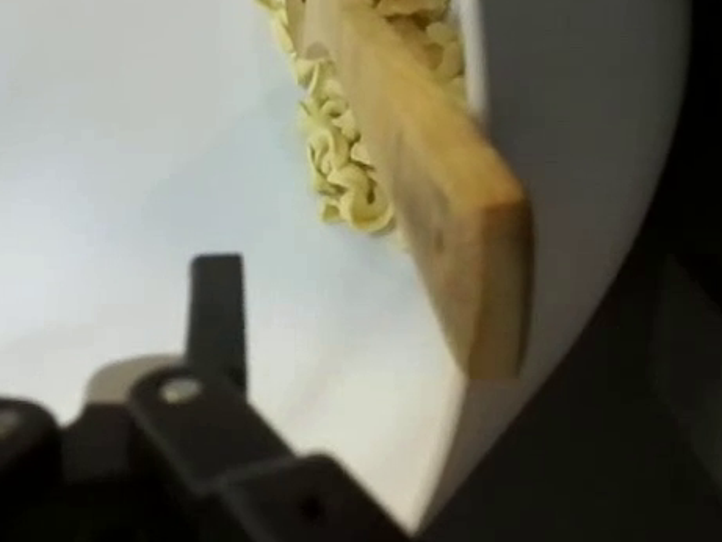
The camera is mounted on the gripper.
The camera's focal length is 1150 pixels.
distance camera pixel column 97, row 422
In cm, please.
around 12.6 cm

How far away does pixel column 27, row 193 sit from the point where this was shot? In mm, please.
around 391 mm

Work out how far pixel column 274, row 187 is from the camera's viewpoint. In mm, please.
around 421 mm

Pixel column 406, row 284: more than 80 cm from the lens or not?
no

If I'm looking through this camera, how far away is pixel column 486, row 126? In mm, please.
around 164 mm

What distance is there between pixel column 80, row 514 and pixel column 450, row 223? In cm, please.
around 5.7 cm

